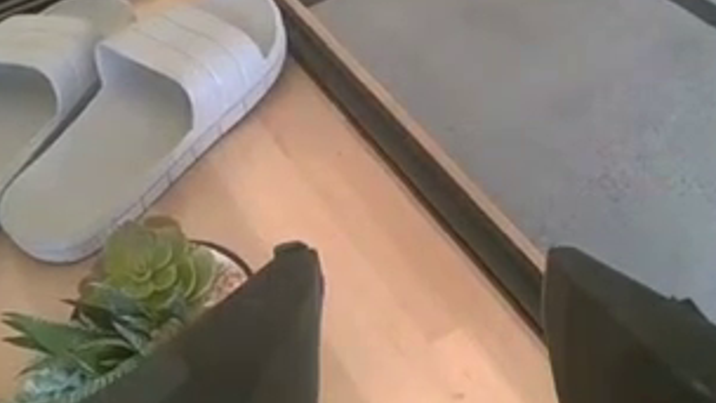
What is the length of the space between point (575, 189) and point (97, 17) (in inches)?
47.00

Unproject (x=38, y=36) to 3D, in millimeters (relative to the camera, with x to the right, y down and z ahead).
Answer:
(-234, -121, 557)

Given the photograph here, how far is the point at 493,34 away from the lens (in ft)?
6.314

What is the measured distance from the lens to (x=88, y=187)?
0.509 metres

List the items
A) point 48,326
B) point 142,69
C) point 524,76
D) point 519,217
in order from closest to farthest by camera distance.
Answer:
point 48,326, point 142,69, point 519,217, point 524,76

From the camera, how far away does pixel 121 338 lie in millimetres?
351

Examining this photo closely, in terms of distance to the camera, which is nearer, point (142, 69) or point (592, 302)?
point (592, 302)

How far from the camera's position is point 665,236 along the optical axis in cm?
150.3

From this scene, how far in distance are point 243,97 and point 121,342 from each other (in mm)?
244

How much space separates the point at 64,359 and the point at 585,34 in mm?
1778

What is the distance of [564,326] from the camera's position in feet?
0.334

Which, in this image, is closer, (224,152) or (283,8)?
(224,152)

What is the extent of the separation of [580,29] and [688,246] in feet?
2.242

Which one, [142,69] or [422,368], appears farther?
[142,69]

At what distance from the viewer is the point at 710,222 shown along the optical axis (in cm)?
151.6

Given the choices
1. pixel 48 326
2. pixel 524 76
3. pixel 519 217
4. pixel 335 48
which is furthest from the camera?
pixel 524 76

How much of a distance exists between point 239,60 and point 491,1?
1597mm

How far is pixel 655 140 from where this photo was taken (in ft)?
5.445

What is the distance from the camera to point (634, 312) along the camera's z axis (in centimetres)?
8.2

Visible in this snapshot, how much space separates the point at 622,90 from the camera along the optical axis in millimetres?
1762

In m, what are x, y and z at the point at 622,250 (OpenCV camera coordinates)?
(0.516, 0.095, 1.490)

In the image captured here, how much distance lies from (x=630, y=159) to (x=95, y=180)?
53.34 inches

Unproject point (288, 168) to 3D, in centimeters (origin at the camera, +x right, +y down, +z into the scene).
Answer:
(-4.8, -2.3, 53.3)
